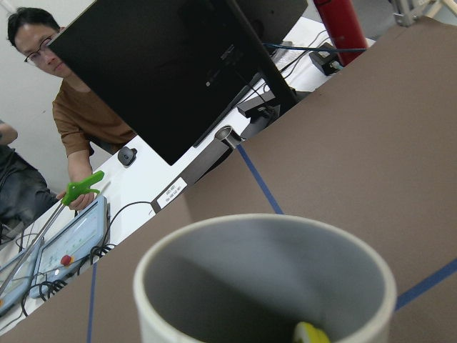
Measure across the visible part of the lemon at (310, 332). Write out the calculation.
Physical size ≈ 1.1 cm
Endpoints: (294, 332), (323, 332)
Apparent size = 323 - 294 = 29 px
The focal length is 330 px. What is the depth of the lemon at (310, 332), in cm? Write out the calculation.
Distance from the camera = focal length * physical size / apparent size = 330 * 1.1 / 29 = 12.5 cm
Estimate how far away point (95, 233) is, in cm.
95.2
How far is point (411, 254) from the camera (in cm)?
35.2
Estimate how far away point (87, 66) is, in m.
0.552
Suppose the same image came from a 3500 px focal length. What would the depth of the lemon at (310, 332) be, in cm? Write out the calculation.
Distance from the camera = focal length * physical size / apparent size = 3500 * 1.1 / 29 = 132.8 cm
